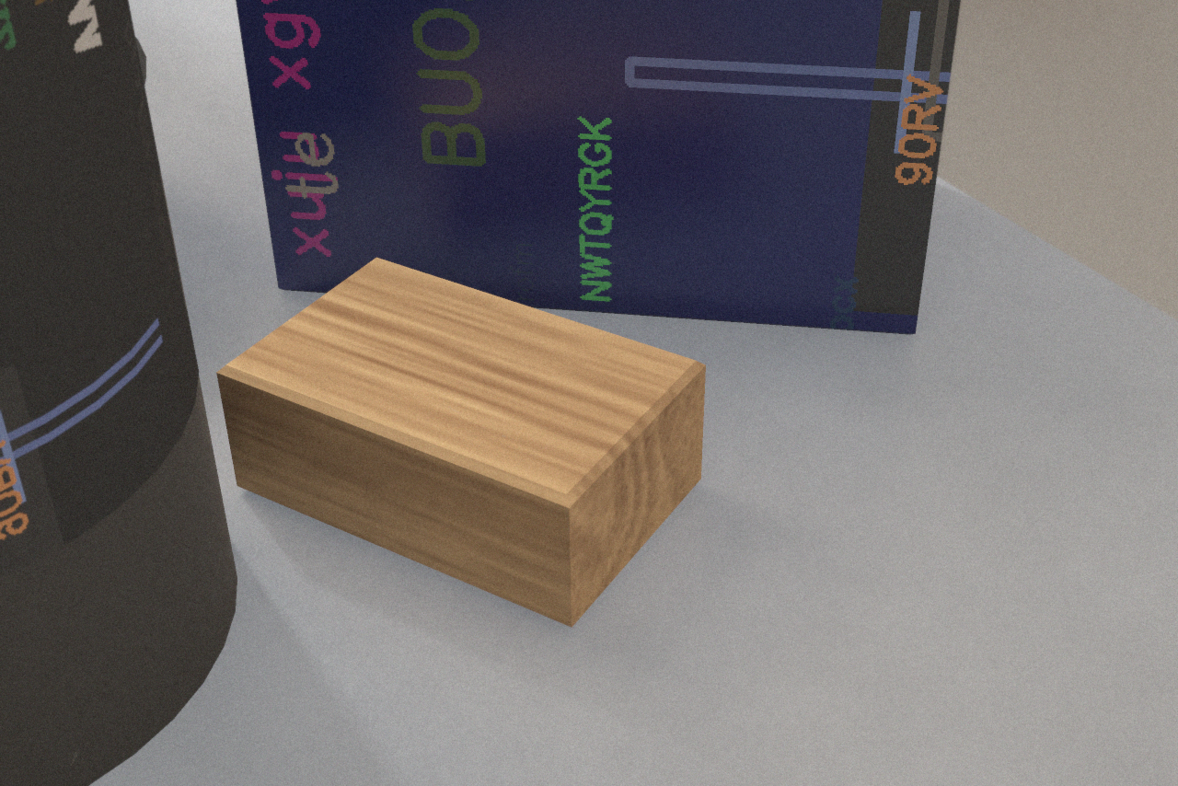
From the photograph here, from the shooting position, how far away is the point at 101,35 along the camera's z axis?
0.18m

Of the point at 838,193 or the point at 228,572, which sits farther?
the point at 838,193

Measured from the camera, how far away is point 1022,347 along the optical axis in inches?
11.70

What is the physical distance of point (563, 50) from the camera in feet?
0.91

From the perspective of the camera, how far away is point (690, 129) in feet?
0.92

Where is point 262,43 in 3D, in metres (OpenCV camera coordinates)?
(-0.060, -0.065, 0.284)

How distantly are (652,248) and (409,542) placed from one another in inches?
3.32

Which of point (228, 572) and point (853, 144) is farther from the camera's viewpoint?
point (853, 144)

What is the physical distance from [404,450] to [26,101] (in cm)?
8.5

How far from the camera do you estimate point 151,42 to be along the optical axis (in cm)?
42.3

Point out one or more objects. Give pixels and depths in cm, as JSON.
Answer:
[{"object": "block", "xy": [468, 433], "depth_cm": 23.3}]

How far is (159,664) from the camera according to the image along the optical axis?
21.5 centimetres

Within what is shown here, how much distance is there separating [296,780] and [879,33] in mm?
156

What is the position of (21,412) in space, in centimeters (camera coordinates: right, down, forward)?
(-6.6, 0.2, 17.9)

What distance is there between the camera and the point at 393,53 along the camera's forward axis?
28.2cm

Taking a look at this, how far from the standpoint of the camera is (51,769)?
206mm

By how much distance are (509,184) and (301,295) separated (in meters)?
0.05

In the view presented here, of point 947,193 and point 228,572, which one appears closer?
point 228,572
